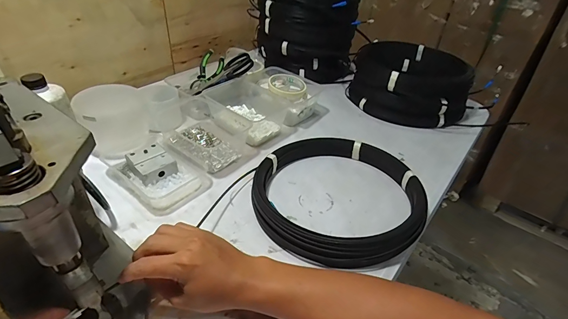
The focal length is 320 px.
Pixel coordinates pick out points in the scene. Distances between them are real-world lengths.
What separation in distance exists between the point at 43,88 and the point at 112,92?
4.40 inches

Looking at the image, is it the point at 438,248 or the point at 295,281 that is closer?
the point at 295,281

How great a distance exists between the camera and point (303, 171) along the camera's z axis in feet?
2.001

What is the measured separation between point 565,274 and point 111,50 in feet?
5.819

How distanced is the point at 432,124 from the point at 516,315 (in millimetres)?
917

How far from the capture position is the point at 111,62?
2.873 feet

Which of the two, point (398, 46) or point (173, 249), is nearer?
point (173, 249)

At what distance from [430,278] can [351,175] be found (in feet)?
2.988

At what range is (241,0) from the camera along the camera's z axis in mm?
1108

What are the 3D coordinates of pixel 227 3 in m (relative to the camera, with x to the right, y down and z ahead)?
(-0.194, -0.535, 1.099)

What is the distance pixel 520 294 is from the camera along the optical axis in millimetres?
1193

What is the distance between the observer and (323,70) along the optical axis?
2.922 ft

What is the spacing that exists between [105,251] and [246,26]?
962mm

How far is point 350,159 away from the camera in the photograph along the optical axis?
25.32 inches

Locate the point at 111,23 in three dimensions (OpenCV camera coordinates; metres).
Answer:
(-0.450, -0.354, 0.835)

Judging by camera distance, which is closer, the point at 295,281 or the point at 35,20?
the point at 295,281

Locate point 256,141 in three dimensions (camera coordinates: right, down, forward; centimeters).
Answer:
(-5.8, -3.6, 66.3)

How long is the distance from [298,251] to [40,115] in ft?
1.120

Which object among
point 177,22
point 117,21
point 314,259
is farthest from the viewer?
point 177,22

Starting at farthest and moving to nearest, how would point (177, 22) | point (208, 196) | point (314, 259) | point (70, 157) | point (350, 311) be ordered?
point (177, 22) > point (208, 196) > point (314, 259) > point (350, 311) > point (70, 157)

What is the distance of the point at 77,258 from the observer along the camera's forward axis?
0.304 metres

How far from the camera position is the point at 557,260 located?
1.303 meters

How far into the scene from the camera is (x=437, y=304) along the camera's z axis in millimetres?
332
